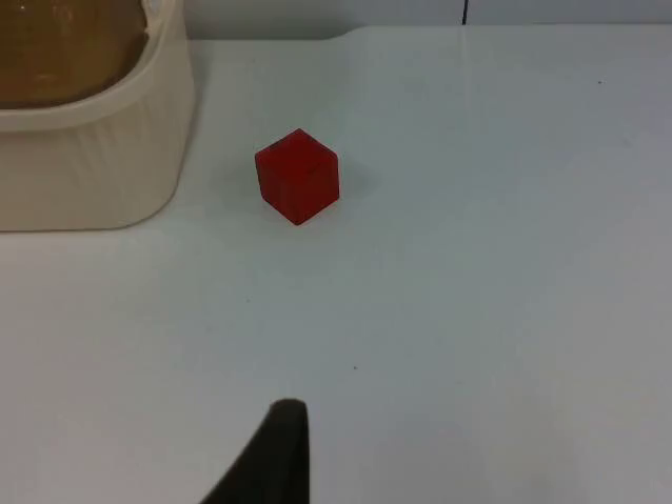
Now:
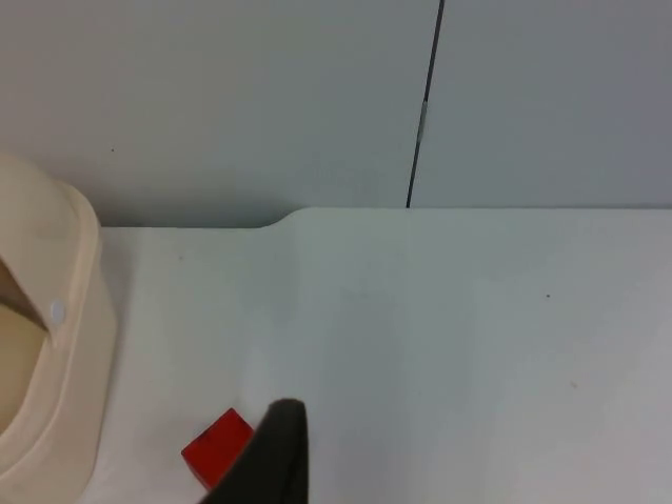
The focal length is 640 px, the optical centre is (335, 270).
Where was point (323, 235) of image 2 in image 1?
[383, 46]
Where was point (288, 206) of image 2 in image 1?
[350, 26]
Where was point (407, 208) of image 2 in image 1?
[462, 25]
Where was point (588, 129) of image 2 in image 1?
out of view
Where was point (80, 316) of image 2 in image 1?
[170, 19]
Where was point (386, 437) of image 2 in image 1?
[442, 176]
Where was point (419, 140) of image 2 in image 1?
out of view
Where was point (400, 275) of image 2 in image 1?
[456, 71]
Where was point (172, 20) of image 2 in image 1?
out of view
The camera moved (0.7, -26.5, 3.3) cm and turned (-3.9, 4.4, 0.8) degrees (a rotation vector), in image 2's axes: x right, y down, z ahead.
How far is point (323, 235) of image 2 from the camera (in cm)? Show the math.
Match in image 1: (383, 46)
Lens distortion: small
Corrected for the turn = (383, 46) rotated by (3.9, -4.4, -0.8) degrees = (331, -4)
Disparity in y = -4 − 235 = -239 px
Pixels from centre = -4 − 270 = -274 px
Depth = (focal length × move down − pixels from centre × move ahead) ÷ disparity = (640 × (-26.5) − (-274) × 3.3) ÷ (-239) = (-16960 − (-904.2)) ÷ (-239) = -16055.8 ÷ (-239) = 67.2 cm
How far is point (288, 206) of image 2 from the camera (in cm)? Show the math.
Match in image 1: (350, 26)
Lens distortion: small
Corrected for the turn = (350, 26) rotated by (3.9, -4.4, -0.8) degrees = (297, -26)
Disparity in y = -26 − 206 = -232 px
Pixels from centre = -26 − 270 = -296 px
Depth = (focal length × move down − pixels from centre × move ahead) ÷ disparity = (640 × (-26.5) − (-296) × 3.3) ÷ (-232) = (-16960 − (-976.8)) ÷ (-232) = -15983.2 ÷ (-232) = 68.9 cm
